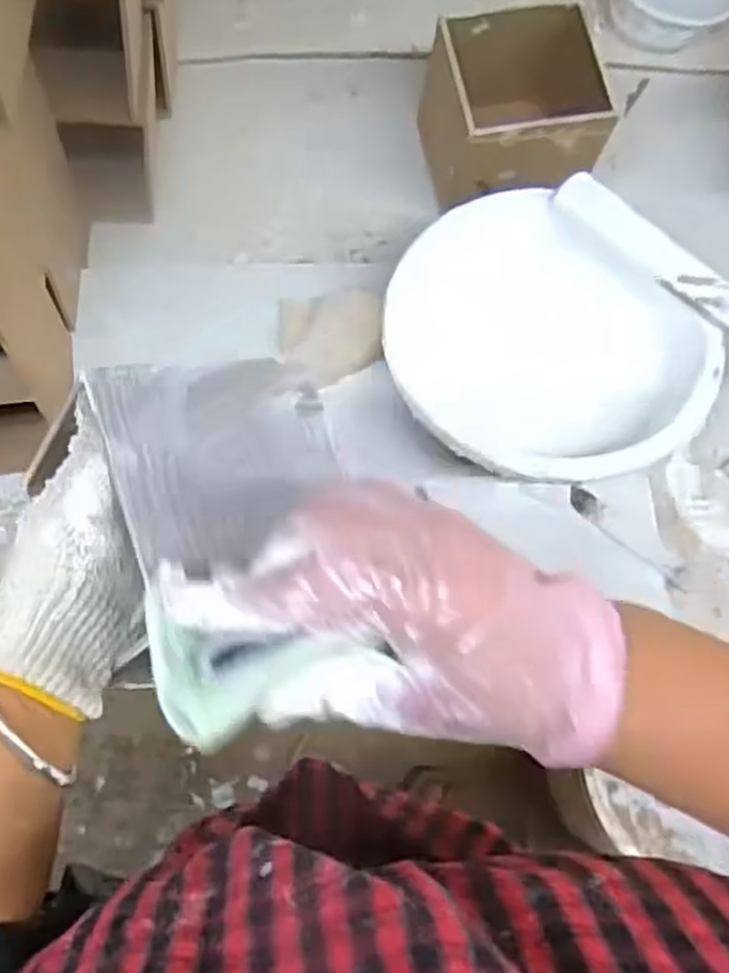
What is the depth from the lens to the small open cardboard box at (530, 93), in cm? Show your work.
Opposite edges: (417, 126), (608, 86)
Physical size across the line of sight ≈ 15.4 cm
Size in pixels = √((608 - 417)² + (126 - 86)²) = 195 px
Focal length ≈ 820 px
Depth = focal length · physical size / size in pixels = 820 · 15.4 / 195 = 64.8 cm
